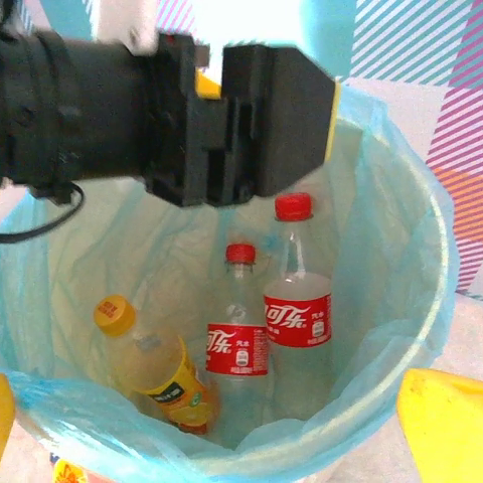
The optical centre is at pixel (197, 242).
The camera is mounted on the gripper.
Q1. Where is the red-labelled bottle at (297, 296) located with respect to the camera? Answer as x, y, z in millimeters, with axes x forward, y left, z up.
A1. (336, -85, -45)

